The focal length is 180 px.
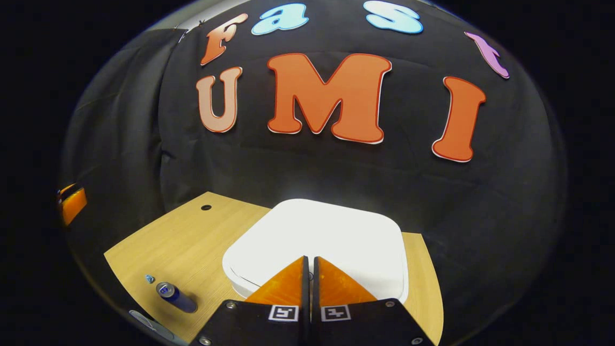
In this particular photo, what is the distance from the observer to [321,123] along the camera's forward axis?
18.79 inches

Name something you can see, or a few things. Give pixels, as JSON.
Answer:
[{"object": "white garbage bin", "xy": [316, 239]}]

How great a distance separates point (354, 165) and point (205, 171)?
729 millimetres

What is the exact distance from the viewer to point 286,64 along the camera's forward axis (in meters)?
0.410

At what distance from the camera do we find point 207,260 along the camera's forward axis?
0.428 m

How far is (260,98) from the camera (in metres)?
0.496

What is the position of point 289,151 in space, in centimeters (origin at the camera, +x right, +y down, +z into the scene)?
(-6.1, -8.1, 56.7)

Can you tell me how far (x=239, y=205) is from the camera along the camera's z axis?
77.7 centimetres

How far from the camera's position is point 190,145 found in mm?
717

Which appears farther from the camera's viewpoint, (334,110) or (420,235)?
(420,235)

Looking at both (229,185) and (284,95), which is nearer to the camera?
(284,95)

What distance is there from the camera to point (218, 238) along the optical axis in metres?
0.543

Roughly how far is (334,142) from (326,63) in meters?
0.272

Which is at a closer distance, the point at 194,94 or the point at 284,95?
the point at 284,95

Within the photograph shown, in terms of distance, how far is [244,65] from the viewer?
44.7 cm

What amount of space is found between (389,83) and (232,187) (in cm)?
79.4

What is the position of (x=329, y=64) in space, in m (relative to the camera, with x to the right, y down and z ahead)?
(0.058, -0.339, 0.379)

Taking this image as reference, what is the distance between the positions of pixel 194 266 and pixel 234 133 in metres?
0.566
